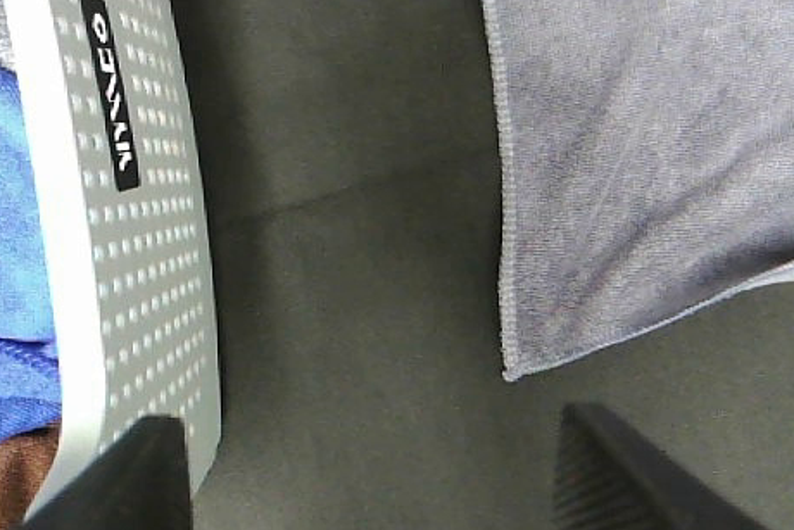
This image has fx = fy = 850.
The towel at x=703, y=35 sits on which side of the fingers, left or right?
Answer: Right
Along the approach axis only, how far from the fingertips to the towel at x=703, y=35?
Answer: 242 millimetres
